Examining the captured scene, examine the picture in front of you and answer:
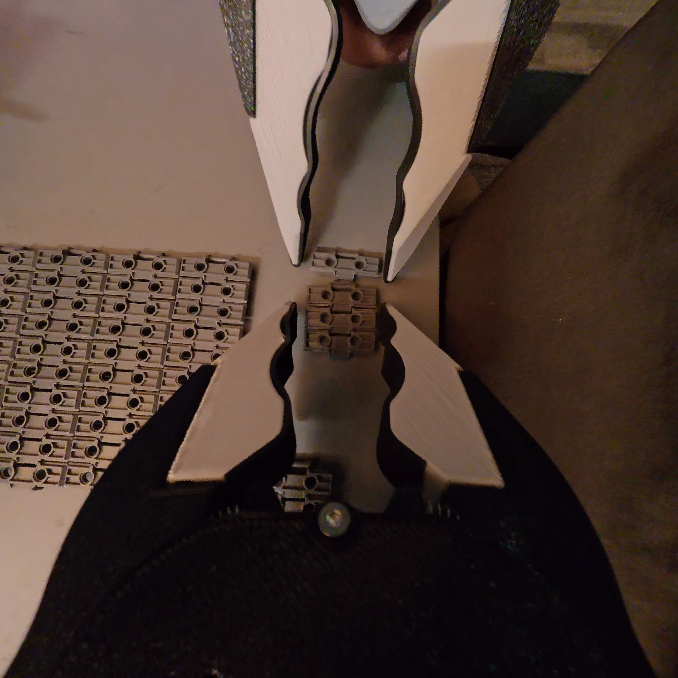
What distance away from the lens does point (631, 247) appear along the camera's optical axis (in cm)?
11.3

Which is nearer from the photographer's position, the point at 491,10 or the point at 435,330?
the point at 491,10

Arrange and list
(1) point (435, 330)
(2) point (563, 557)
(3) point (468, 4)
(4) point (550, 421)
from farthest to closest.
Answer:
(1) point (435, 330), (4) point (550, 421), (3) point (468, 4), (2) point (563, 557)

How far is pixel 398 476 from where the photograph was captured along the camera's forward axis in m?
0.073

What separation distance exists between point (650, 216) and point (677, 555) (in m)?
0.121

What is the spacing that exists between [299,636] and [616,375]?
13.9 centimetres

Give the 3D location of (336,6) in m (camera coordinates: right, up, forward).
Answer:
(-0.001, 0.105, 0.090)

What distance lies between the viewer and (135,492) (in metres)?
0.060

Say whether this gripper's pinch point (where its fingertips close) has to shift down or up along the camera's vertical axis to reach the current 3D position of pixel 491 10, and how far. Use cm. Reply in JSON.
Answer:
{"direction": "up", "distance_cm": 8.2}

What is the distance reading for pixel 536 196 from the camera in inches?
5.57

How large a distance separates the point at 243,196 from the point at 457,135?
11.9 centimetres

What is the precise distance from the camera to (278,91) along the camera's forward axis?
101 millimetres

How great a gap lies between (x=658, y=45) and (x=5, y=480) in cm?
34.5

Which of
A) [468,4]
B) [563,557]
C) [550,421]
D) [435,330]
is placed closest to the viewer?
[563,557]

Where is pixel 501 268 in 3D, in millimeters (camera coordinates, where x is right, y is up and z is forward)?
(83, 36, 145)

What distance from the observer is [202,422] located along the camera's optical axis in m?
0.075

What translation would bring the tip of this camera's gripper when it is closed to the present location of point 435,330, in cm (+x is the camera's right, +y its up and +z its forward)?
(5.3, -1.0, 0.4)

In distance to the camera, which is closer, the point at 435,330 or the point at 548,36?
the point at 435,330

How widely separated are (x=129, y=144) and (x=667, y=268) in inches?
10.70

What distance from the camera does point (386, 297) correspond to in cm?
15.9

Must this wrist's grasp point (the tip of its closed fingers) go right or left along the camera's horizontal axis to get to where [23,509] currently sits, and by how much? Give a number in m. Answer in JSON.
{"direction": "left", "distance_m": 0.157}

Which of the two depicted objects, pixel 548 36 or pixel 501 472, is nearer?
pixel 501 472

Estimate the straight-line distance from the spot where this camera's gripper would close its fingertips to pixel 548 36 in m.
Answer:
1.611

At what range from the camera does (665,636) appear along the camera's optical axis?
0.319 ft

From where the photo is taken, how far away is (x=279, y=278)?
0.161 metres

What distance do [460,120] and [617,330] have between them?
101mm

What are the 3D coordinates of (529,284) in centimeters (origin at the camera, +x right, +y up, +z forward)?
(9.1, 2.6, 13.6)
